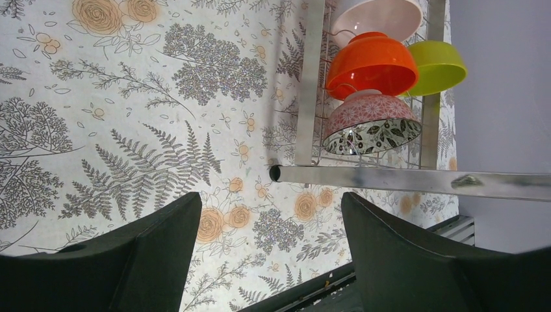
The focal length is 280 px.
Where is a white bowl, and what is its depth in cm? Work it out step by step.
Location: (389, 16)
Edge pixels: (331, 20), (422, 20)
Size in pixels = 422 - 331 = 91 px
Real size ≈ 10.8 cm
Distance = focal length * real size / size in pixels = 280 * 10.8 / 91 = 33.2 cm
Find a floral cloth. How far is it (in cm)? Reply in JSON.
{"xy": [150, 84], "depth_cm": 28.6}
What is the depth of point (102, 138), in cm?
26.1
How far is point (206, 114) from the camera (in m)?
0.320
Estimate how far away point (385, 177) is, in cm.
25.2
